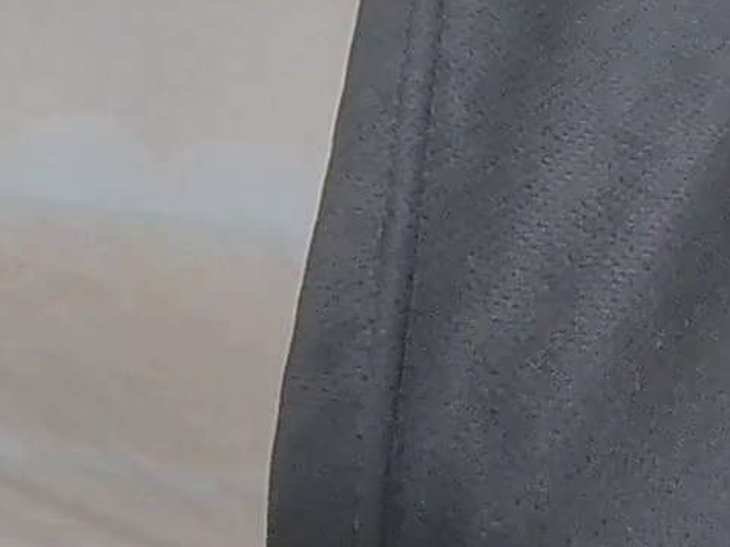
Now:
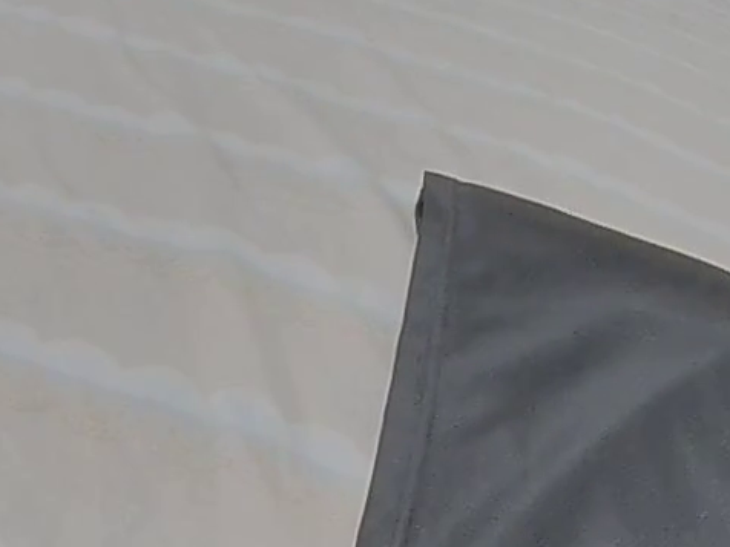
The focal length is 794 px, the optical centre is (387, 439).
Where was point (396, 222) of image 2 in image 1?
out of view
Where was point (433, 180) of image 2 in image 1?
out of view
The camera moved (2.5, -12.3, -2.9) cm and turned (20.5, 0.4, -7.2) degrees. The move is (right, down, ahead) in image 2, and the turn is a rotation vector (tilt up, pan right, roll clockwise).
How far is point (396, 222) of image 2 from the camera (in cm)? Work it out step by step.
Same point in image 1: out of view, so can't triangulate
Depth ≈ 34.0 cm
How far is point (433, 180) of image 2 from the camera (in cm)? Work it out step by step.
Same point in image 1: out of view, so can't triangulate
Depth ≈ 35.4 cm
